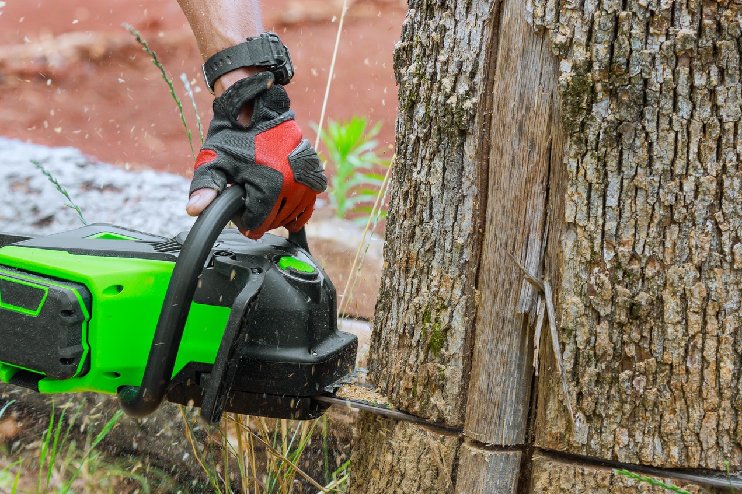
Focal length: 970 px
<question>What's the minimum gripper opening that fits around the red and black glove seen at [261, 157]? Round it. Write numbers in words.</question>
<answer>four inches</answer>
